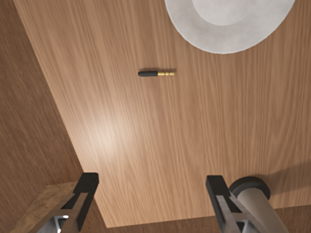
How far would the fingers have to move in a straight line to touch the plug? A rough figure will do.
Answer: 0.26 m
